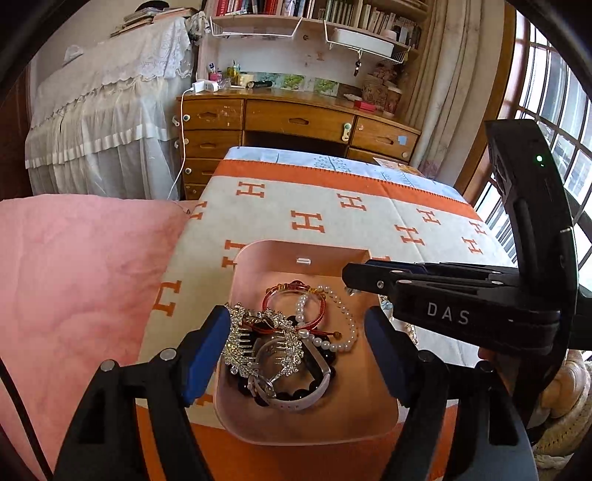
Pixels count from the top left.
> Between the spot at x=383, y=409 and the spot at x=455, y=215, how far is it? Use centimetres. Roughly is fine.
48 centimetres.
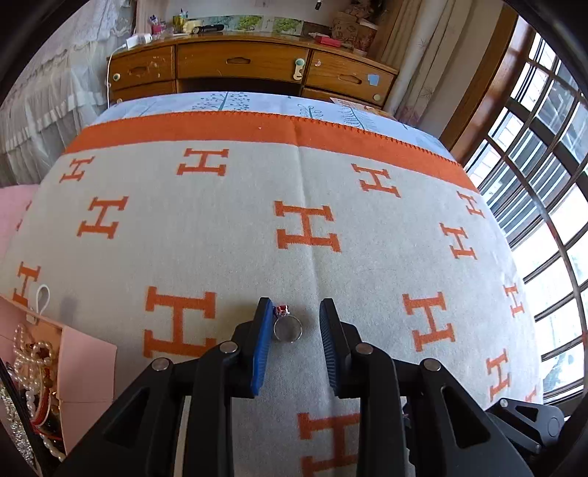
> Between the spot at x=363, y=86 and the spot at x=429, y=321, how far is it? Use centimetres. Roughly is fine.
87 centimetres.
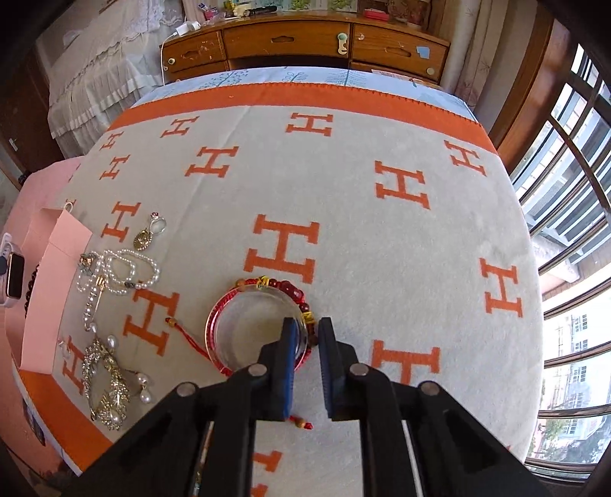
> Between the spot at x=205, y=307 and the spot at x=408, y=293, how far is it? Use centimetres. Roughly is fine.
13 centimetres.
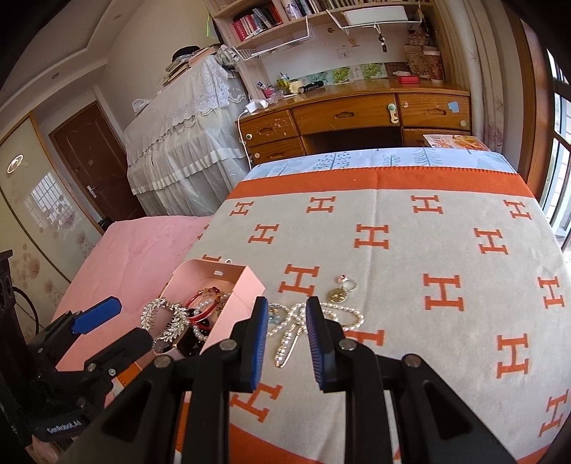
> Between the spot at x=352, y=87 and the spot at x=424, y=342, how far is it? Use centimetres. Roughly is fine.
109 centimetres.
